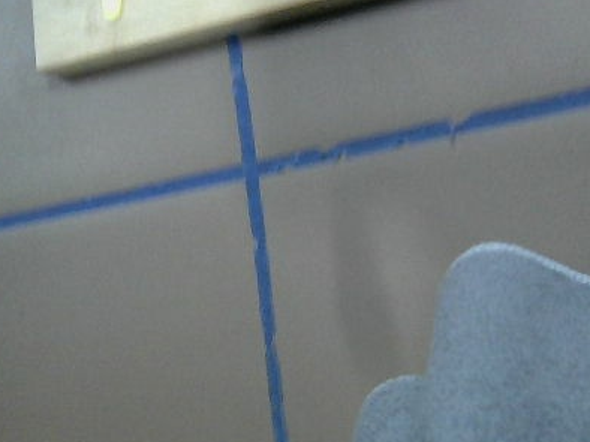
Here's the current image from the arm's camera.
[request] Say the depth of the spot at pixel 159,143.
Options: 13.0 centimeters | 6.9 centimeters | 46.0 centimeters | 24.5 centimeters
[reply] 46.0 centimeters
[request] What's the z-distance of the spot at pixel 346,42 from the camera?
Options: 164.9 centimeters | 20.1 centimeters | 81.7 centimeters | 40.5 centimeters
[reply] 40.5 centimeters
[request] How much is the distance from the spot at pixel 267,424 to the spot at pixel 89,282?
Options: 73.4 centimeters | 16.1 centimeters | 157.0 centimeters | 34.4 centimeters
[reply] 16.1 centimeters
